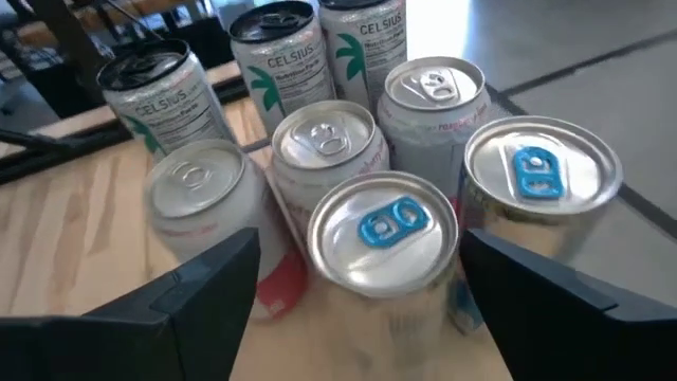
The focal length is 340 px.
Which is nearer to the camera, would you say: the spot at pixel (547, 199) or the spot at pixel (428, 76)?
spot at pixel (547, 199)
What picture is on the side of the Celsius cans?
There is a green palm tree on the side of the Celsius cans.
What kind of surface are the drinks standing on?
They are standing on a light wooden surface.
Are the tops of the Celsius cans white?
No, their tops are black.
